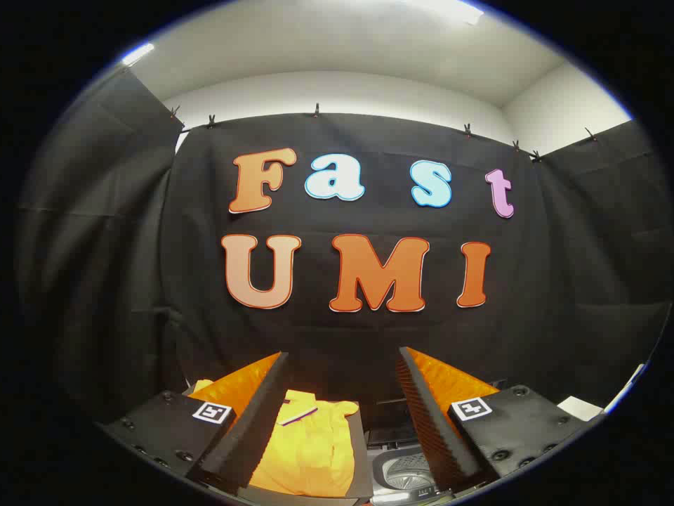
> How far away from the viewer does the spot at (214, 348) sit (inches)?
Somewhere near 31.5 inches.
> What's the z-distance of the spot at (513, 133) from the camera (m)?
It's roughly 1.026 meters from the lens.
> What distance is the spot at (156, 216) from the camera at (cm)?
Looks like 74.0 centimeters.
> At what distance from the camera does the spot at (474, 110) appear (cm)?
It's about 101.6 centimeters away.
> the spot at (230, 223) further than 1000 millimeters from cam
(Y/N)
N
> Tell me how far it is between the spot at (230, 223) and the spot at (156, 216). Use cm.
It's about 38.8 centimeters.
